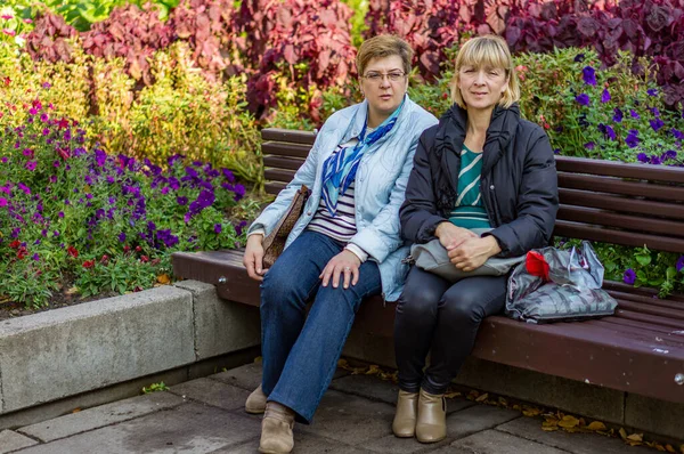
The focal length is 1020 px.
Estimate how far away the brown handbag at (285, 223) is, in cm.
422.7
